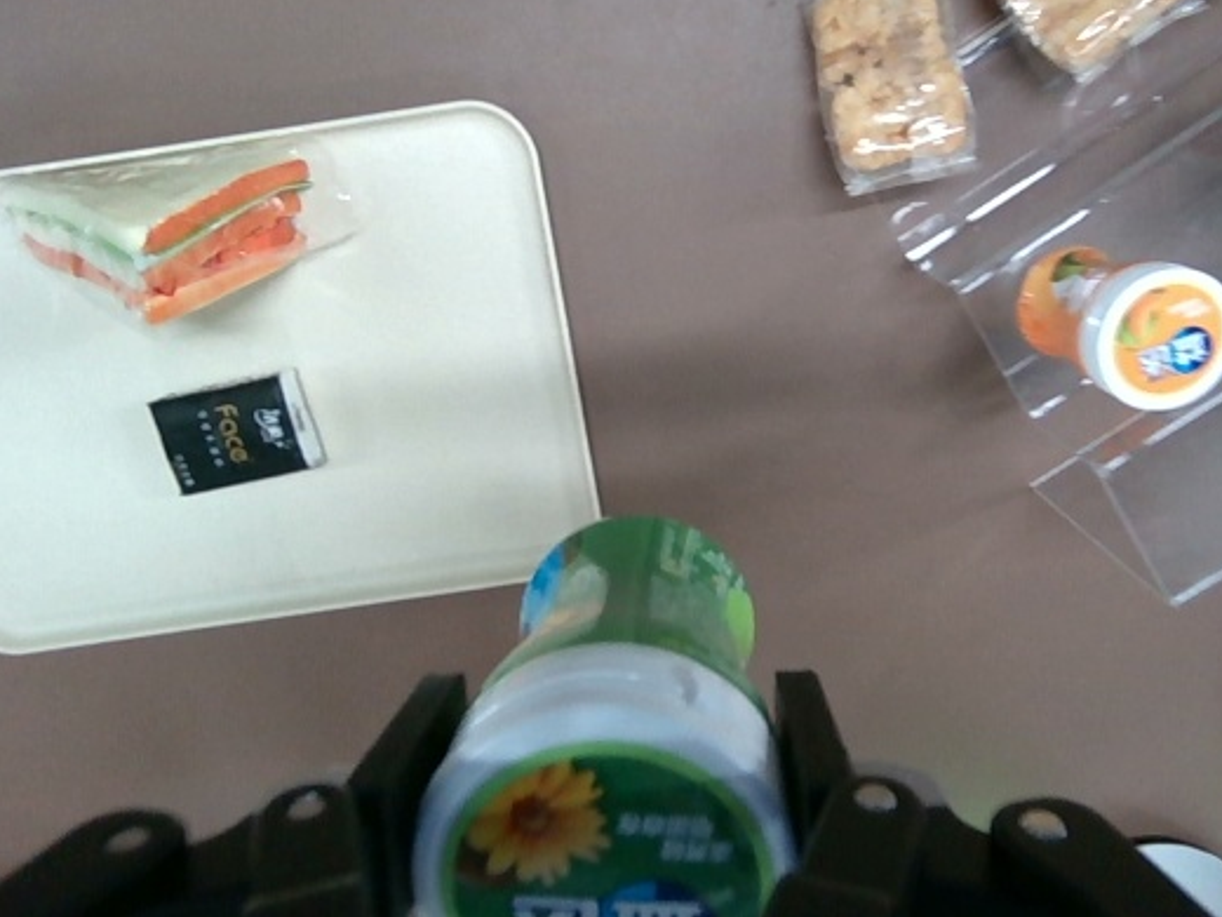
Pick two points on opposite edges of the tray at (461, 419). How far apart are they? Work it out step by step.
True size ≈ 27.2 cm
Edges: (203, 142), (274, 616)
Size in the image = √((274 - 203)² + (616 - 142)²) = 479 px
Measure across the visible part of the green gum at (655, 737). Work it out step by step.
True size ≈ 4.5 cm
Edges: (454, 737), (774, 737)
Size in the image = 774 - 454 = 320 px
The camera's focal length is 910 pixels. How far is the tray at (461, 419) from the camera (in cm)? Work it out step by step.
Depth = focal length × true size / size in the image = 910 × 27.2 / 479 = 51.7 cm
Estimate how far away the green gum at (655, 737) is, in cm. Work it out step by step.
Depth = focal length × true size / size in the image = 910 × 4.5 / 320 = 12.8 cm
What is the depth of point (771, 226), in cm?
49.2
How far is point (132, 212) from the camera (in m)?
0.39
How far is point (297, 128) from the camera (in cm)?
46.4
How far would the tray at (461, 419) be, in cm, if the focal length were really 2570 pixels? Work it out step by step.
Depth = focal length × true size / size in the image = 2570 × 27.2 / 479 = 145.9 cm
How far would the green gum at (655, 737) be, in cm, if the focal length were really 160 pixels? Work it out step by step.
Depth = focal length × true size / size in the image = 160 × 4.5 / 320 = 2.2 cm
